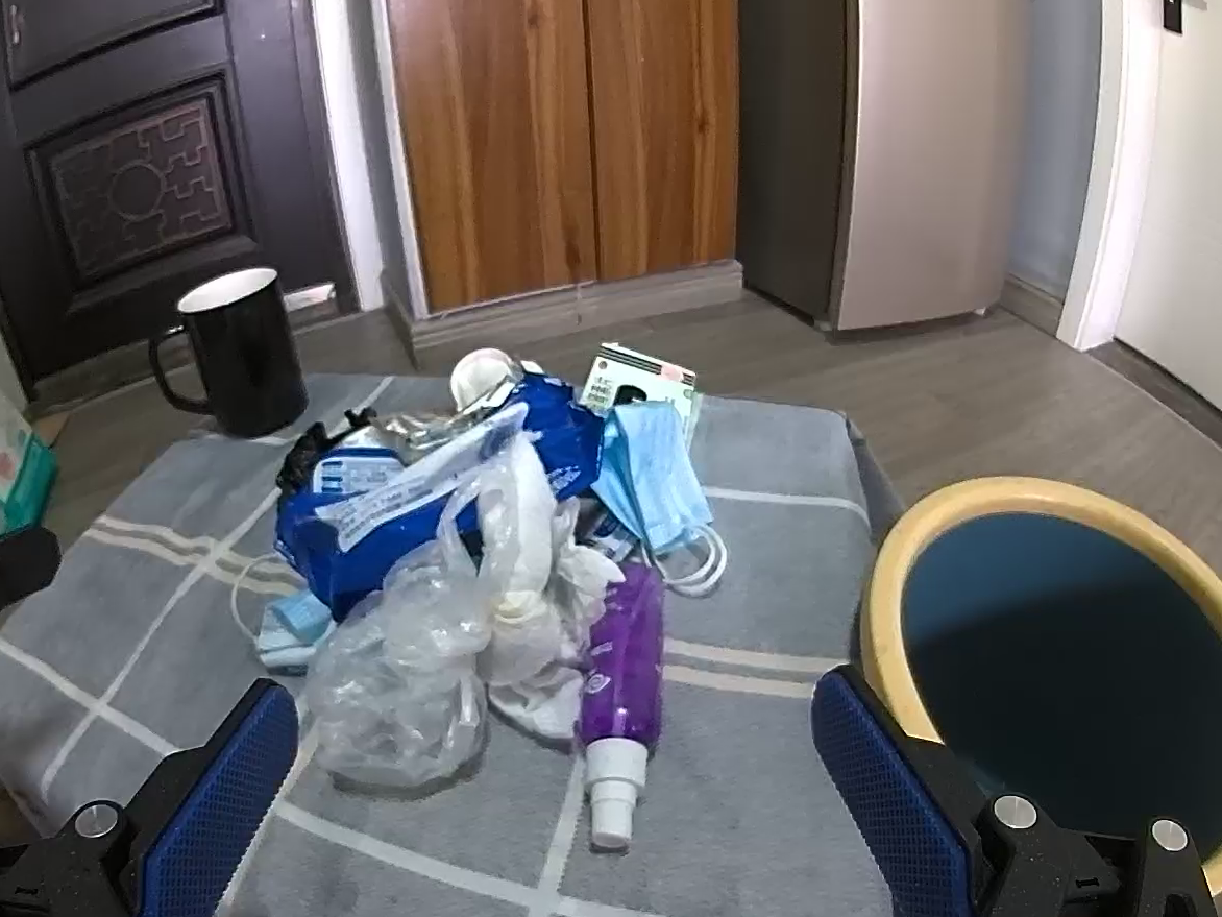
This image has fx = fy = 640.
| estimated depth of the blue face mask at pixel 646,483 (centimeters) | 32.1 |
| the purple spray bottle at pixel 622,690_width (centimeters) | 3.0 |
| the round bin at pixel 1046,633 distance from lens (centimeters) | 32.7 |
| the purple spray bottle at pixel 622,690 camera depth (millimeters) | 235 |
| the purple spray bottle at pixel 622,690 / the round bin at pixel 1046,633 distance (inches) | 12.2 |
